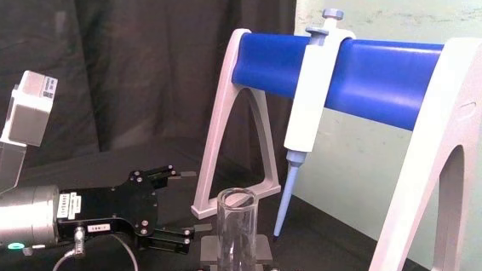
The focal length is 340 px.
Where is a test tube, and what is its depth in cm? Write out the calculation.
Location: (237, 202)
Opposite edges: (218, 251), (255, 251)
Apparent span = 255 - 218 = 37 px
Real span ≈ 1.5 cm
Depth = focal length × real span / apparent span = 340 × 1.5 / 37 = 13.8 cm
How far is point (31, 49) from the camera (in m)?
0.61
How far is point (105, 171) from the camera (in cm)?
66.8
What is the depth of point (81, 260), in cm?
42.9
